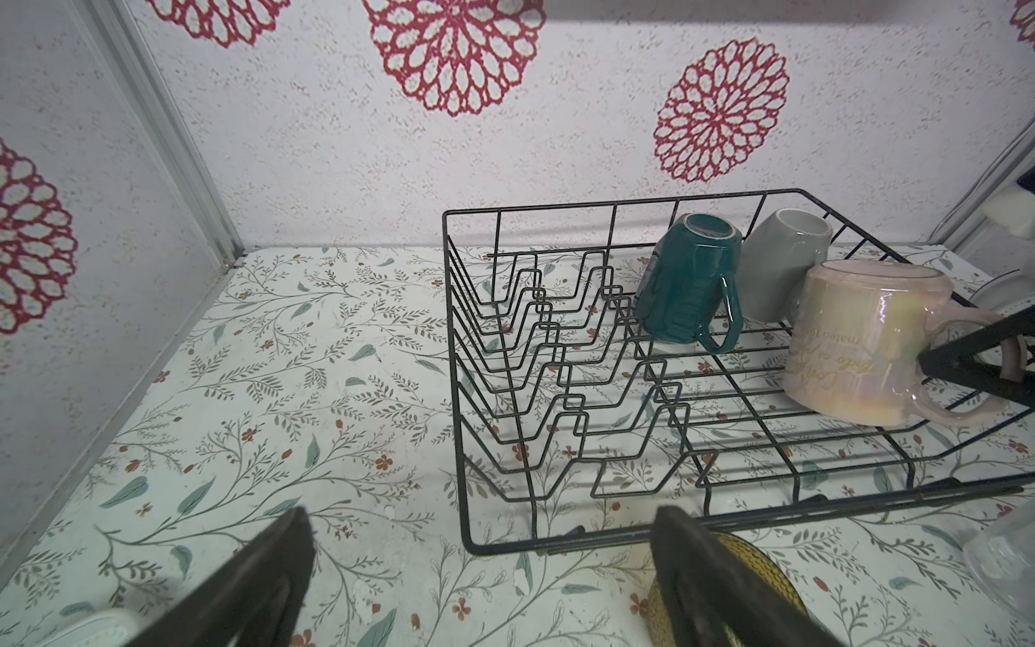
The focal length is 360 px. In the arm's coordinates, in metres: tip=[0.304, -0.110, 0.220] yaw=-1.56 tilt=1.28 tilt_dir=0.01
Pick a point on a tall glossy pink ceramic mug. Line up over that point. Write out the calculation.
Tall glossy pink ceramic mug: pixel (863, 341)
Going straight down, the gripper lands at: (486, 646)
Error right in the picture ≈ 0.307 m
Error up in the picture ≈ 0.170 m
Picture right, in the arm's axes = (cos(yaw), sin(yaw)) = (cos(-1.56), sin(-1.56)) = (0.011, -1.000)
Picture up, in the arm's axes = (-sin(yaw), cos(yaw)) = (1.000, 0.011)
Move = error right × picture right + error up × picture up = 0.307 × (0.011, -1.000) + 0.170 × (1.000, 0.011) = (0.173, -0.305) m
Goal = tip + move = (0.304, -0.110) + (0.173, -0.305) = (0.477, -0.415) m
Distance to move = √(0.173² + (-0.305)²) = 0.351 m
Already lined up (within 0.02 m)? 0.351 ≥ 0.02, so no
